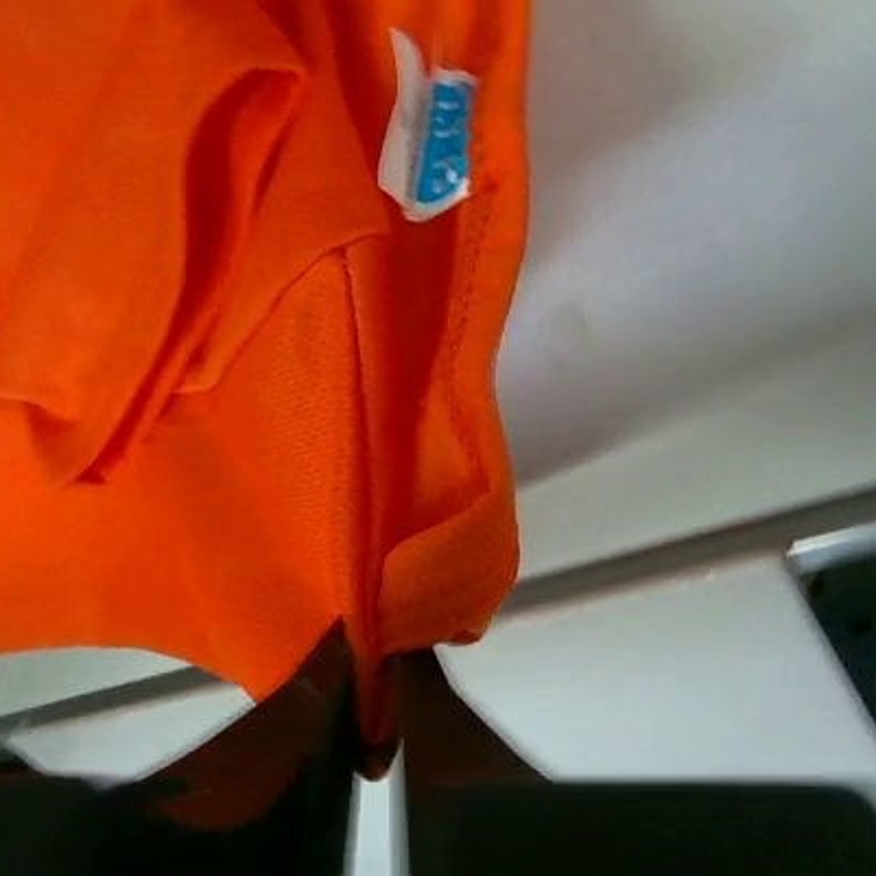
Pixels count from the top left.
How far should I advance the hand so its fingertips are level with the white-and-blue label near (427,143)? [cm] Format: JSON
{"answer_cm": 7.0}
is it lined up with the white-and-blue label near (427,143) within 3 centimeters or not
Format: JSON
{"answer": false}
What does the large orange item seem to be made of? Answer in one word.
Fabric
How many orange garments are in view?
One
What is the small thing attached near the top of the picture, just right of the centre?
A white and blue label
